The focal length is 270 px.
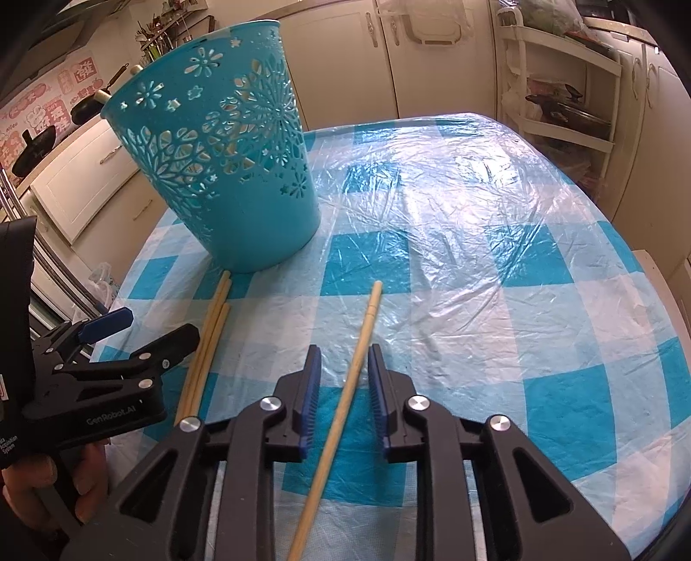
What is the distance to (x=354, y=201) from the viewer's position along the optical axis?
0.217 meters

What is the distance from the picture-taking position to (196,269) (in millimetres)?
212

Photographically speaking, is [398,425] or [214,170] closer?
[398,425]

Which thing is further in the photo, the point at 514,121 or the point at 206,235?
the point at 514,121

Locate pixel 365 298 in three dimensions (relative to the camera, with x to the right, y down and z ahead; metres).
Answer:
(0.012, 0.005, 0.154)

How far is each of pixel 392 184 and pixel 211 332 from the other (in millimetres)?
189

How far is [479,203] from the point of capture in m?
0.183

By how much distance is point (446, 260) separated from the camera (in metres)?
0.158

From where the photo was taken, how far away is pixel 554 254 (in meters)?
0.137

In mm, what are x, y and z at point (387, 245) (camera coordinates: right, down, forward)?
(29, -30, 177)

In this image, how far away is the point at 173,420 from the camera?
0.127 metres

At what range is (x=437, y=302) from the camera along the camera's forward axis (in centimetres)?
14.2

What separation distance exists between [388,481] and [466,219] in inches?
6.79

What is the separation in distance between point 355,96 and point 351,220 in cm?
87.0

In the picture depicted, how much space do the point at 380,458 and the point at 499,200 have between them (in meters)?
0.201

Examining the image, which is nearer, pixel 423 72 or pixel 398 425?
pixel 398 425

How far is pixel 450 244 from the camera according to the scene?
0.542ft
